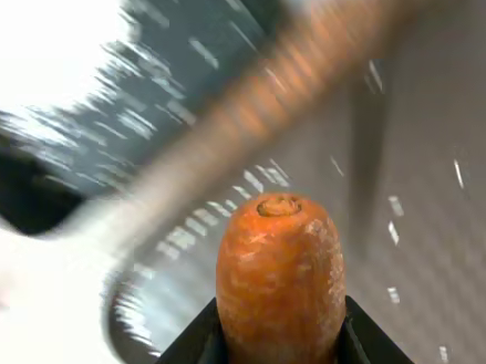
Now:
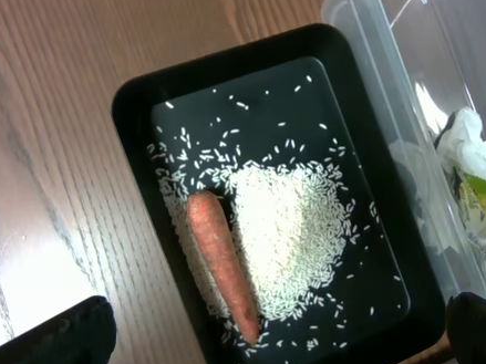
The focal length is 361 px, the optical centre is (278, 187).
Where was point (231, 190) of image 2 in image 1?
out of view
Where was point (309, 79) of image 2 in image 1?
out of view
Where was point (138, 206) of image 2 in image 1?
out of view
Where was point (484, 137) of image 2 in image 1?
out of view
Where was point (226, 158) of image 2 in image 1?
out of view
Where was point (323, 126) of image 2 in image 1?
out of view
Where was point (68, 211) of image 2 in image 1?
out of view
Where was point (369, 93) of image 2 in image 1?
out of view
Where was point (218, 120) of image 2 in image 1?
out of view
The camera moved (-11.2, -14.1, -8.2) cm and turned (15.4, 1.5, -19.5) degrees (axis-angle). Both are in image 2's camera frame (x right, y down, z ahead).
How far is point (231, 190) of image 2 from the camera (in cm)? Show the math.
Match in image 1: out of view, so can't triangulate
Depth by eye ≈ 29.9 cm
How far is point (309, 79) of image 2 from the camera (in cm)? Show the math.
Match in image 1: out of view, so can't triangulate
Depth by eye ≈ 31.4 cm
